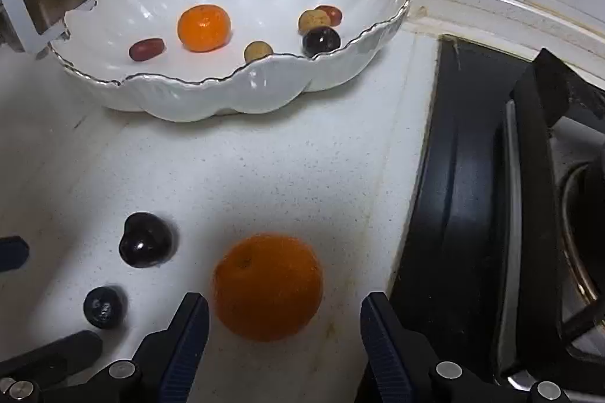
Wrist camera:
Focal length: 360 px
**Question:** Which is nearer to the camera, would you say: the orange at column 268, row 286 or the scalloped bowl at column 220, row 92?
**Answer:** The orange

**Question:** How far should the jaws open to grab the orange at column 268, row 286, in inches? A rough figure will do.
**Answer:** About 2 in

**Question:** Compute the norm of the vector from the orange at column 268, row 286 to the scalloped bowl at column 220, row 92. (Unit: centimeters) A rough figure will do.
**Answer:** About 10 cm

